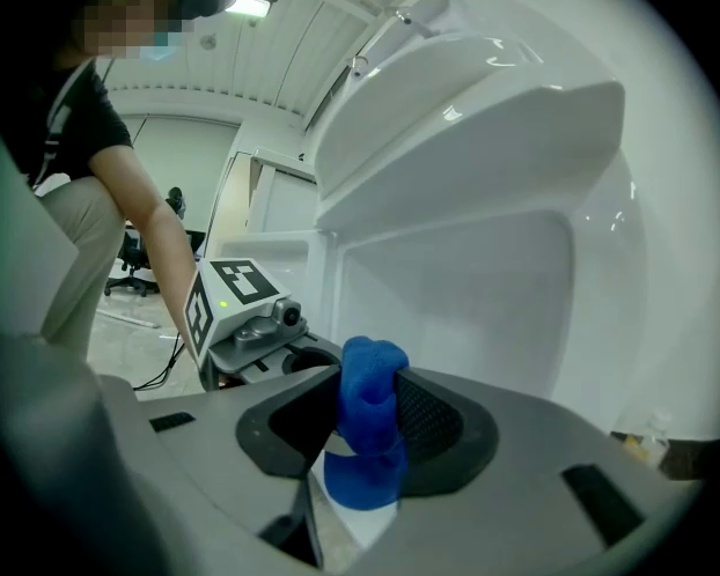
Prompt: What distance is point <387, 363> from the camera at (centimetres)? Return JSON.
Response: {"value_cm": 10.0}

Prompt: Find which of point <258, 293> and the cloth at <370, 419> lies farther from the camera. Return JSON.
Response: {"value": "point <258, 293>"}

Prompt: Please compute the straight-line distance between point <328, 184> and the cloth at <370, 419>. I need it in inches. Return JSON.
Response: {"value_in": 8.2}

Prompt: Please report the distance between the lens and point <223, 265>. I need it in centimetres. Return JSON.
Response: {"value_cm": 12.8}

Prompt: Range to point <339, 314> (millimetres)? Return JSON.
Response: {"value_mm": 246}

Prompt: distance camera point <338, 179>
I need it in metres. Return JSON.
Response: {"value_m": 0.150}

